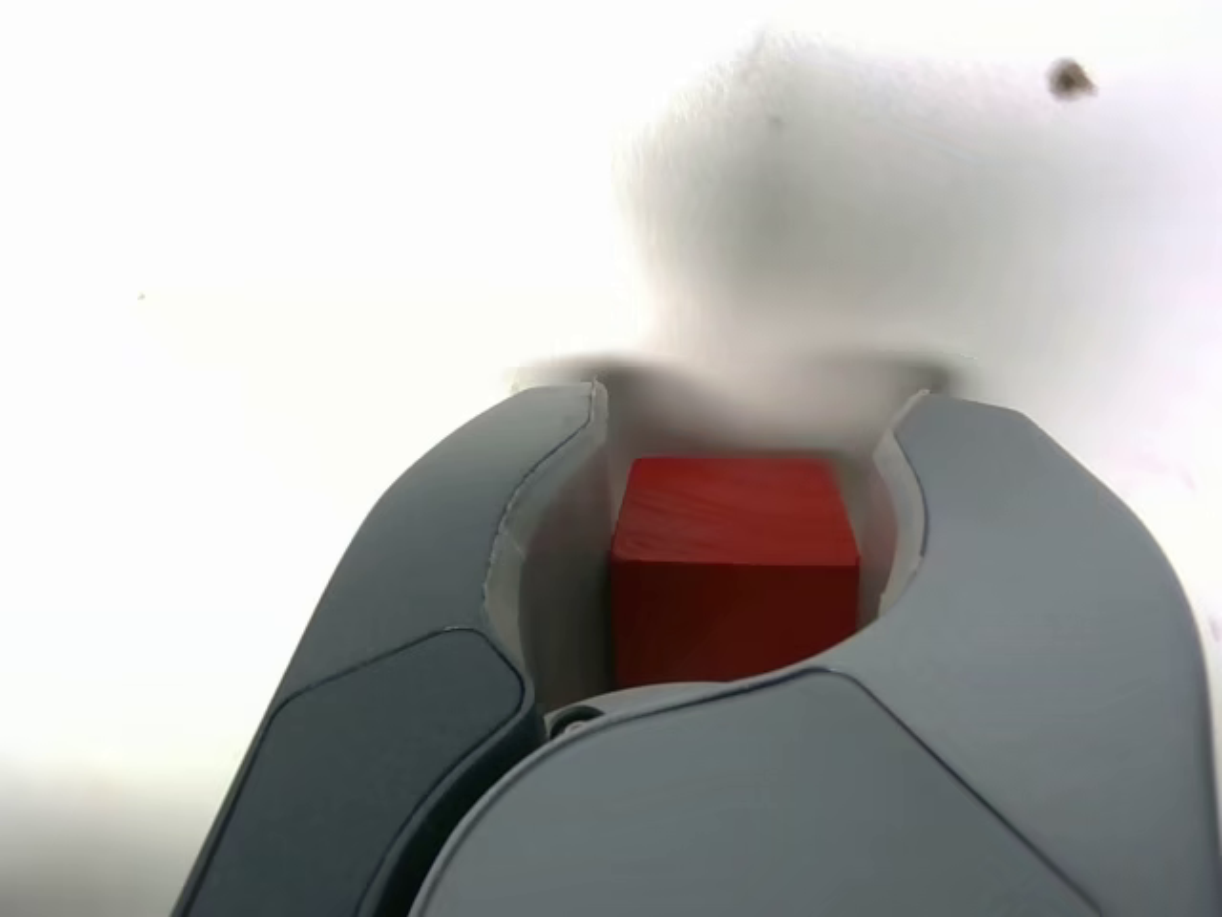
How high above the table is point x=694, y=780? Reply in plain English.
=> Measured up from the table, point x=694, y=780 is at 10.6 cm.
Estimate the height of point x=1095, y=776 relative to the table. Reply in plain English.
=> Measured up from the table, point x=1095, y=776 is at 10.4 cm.
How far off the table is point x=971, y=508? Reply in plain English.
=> Relative to the table, the height of point x=971, y=508 is 7.2 cm.
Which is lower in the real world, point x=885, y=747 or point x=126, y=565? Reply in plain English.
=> Of point x=885, y=747 and point x=126, y=565, point x=126, y=565 is lower.
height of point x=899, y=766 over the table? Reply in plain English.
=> Measured up from the table, point x=899, y=766 is at 10.4 cm.
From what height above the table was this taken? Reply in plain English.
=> The lens's height over the table is 14.7 cm.
